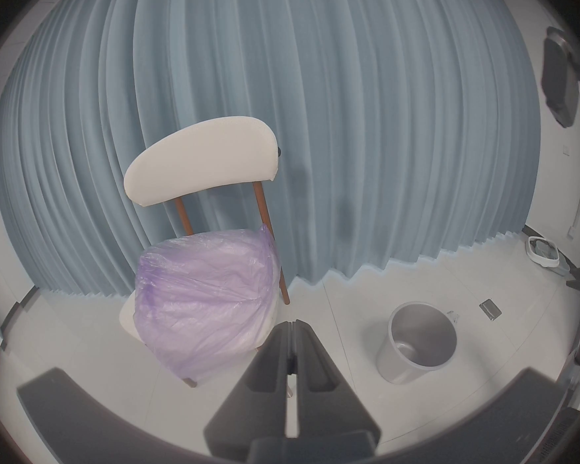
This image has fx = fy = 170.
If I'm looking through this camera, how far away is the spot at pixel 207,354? 238 mm
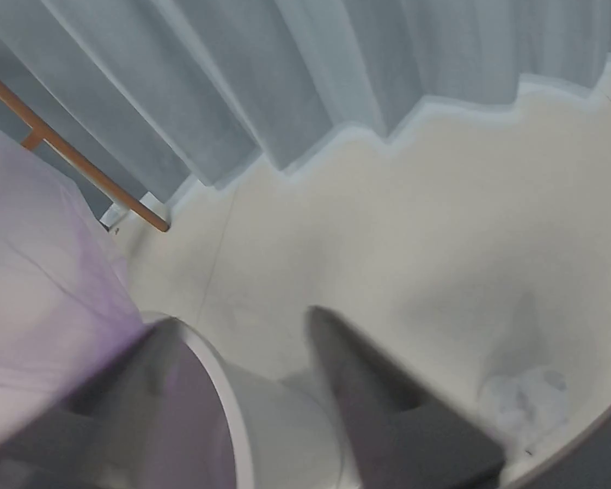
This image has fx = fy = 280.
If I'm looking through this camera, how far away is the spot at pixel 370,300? 397 mm
